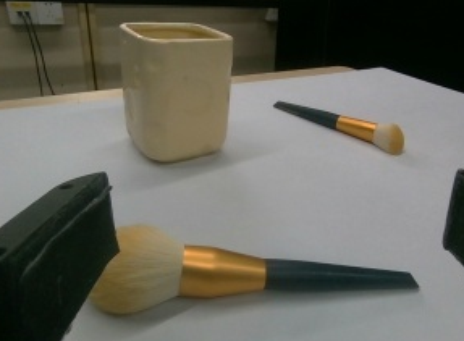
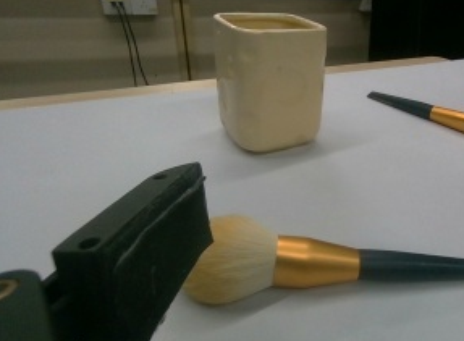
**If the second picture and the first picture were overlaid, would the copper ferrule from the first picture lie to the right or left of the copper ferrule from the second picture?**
left

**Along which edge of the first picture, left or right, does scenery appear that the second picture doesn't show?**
right

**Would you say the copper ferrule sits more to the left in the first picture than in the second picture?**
yes

